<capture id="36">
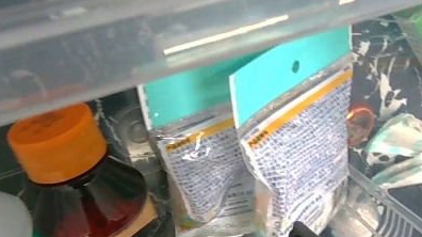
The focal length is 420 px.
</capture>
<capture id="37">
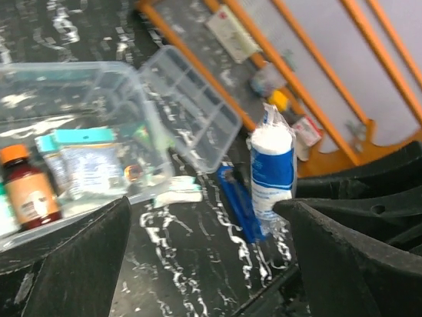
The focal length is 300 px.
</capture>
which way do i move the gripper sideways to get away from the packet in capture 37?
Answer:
right
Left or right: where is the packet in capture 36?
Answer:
right
